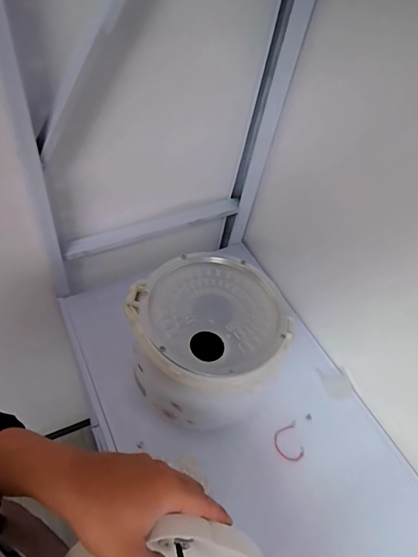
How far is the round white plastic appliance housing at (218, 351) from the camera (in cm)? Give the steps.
Edges: (208, 252), (208, 429)
Physical size: about 25.0 cm
Apparent size = 429 - 252 = 177 px
Focal length: about 400 px
Depth = focal length * physical size / apparent size = 400 * 25.0 / 177 = 56.5 cm
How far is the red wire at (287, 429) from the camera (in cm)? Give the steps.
Edges: (283, 426), (294, 462)
Physical size: about 5.6 cm
Apparent size = sqrt((294 - 283)^2 + (462 - 426)^2) = 38 px
Depth = focal length * physical size / apparent size = 400 * 5.6 / 38 = 58.9 cm
